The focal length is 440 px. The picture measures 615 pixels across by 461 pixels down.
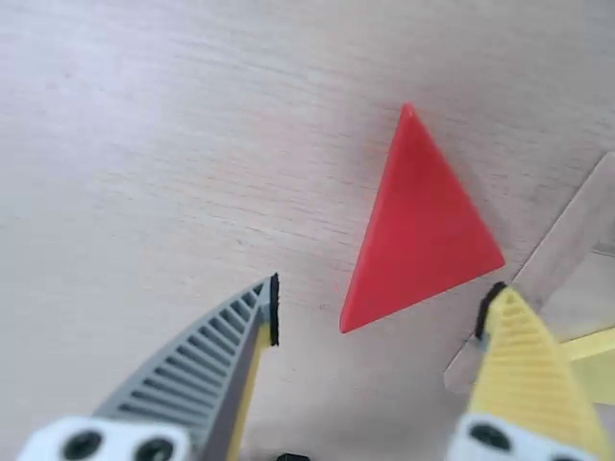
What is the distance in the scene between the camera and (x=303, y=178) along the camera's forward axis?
0.14 m

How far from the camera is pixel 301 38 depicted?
117mm

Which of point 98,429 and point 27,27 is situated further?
point 27,27

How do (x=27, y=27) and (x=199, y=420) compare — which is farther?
(x=27, y=27)

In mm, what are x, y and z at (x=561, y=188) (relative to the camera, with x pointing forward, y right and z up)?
(137, 82, 11)

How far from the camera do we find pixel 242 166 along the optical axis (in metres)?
0.14

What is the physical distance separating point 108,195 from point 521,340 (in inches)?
5.20

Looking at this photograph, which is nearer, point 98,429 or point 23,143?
point 98,429

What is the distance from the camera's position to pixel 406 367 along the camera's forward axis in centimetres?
20.2

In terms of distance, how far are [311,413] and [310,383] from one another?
2.8 centimetres

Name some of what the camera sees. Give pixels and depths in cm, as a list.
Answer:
- red triangle (419, 227): 14.5 cm

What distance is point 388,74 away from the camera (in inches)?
4.79

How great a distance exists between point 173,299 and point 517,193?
0.13 meters

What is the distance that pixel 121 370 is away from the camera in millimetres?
213

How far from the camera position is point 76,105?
13.2cm

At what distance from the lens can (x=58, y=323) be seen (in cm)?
19.3

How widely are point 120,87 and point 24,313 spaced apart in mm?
119

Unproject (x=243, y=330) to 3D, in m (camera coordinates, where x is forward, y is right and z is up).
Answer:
(0.104, -0.013, -0.025)
